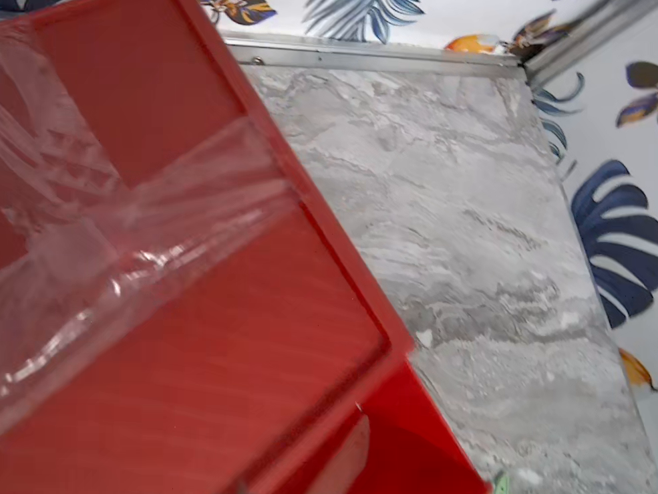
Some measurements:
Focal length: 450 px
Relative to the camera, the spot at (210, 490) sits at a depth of 6.1 in.
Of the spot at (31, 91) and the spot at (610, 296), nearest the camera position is the spot at (31, 91).
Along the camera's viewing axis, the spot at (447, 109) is 24.9 in out.
